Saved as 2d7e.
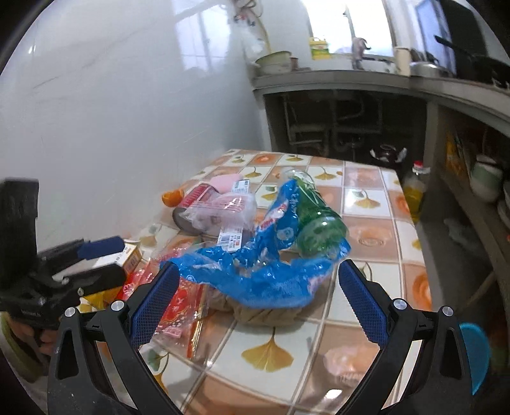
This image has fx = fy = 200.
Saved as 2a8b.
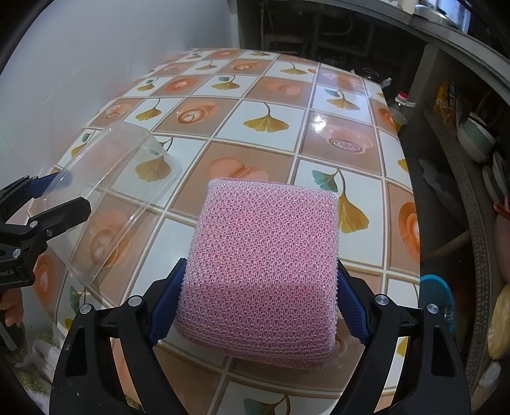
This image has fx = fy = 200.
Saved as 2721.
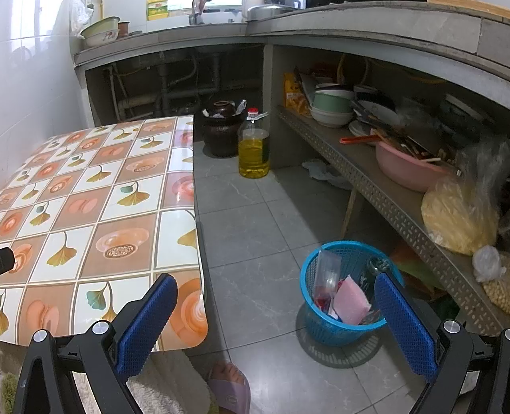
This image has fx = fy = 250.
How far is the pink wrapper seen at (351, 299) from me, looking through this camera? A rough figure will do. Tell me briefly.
About 476 mm from the camera.
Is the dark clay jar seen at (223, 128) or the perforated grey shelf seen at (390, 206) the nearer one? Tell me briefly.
The perforated grey shelf is closer.
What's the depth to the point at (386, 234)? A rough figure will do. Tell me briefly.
Roughly 896 mm.
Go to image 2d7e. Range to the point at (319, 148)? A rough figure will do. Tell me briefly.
Maybe 1499 mm.
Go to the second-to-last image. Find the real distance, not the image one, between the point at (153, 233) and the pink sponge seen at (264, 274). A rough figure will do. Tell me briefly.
Somewhere around 113 mm.
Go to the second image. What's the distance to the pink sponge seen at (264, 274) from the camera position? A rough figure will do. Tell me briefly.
The depth is 89 mm.
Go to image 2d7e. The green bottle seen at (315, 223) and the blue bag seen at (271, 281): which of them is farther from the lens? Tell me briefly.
That's the green bottle.
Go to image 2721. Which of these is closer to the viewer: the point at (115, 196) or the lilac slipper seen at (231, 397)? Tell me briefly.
The point at (115, 196) is closer.
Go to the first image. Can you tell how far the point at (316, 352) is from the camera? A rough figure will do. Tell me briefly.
156 mm, roughly.
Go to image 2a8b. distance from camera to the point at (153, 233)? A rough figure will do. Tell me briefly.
It's about 151 mm away.
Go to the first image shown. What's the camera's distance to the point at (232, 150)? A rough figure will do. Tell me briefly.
About 778 mm.
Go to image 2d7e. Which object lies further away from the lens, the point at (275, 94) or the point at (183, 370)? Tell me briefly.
The point at (275, 94) is the more distant one.
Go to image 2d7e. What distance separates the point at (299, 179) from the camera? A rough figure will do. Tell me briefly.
Its depth is about 326 mm.
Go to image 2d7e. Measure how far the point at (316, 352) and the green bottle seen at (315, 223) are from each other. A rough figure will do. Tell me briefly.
Roughly 148 mm.
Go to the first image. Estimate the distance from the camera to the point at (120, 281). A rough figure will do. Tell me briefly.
It's 110 mm away.
